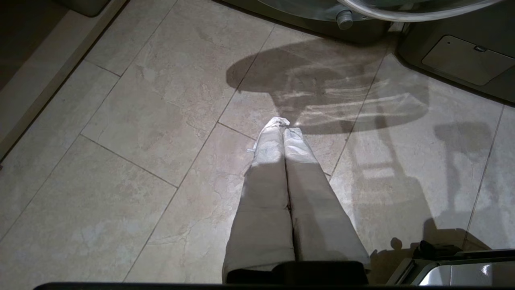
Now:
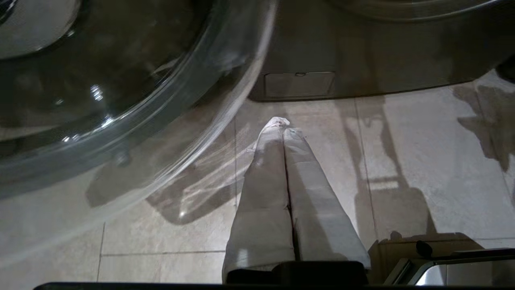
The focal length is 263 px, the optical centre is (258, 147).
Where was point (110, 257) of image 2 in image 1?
[170, 181]
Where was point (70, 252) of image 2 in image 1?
[136, 167]
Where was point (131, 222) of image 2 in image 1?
[195, 155]
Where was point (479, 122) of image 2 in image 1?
out of view
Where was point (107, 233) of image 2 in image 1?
[172, 159]
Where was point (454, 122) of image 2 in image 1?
out of view
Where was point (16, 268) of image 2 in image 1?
[90, 169]
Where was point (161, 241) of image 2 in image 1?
[219, 178]
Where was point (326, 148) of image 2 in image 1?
[395, 132]
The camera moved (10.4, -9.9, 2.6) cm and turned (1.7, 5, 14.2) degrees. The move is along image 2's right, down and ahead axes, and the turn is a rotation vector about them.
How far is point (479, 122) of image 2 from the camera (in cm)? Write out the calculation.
Same point in image 1: out of view, so can't triangulate
Estimated depth ≈ 70.5 cm
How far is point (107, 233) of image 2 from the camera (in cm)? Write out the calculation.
Same point in image 1: (172, 159)
Lens distortion: small
Without the rotation = (172, 159) rotated by (-1.7, -5, -14.2) degrees = (153, 192)
Parallax in x = 153 − 107 = 46 px
Pixels from centre = 153 − 258 = -105 px
Depth = (focal length × move right − pixels from centre × move ahead) ÷ parallax = (263 × 10.4 − (-105) × 2.6) ÷ 46 = (2735.2 − (-273)) ÷ 46 = 3008.2 ÷ 46 = 65.4 cm
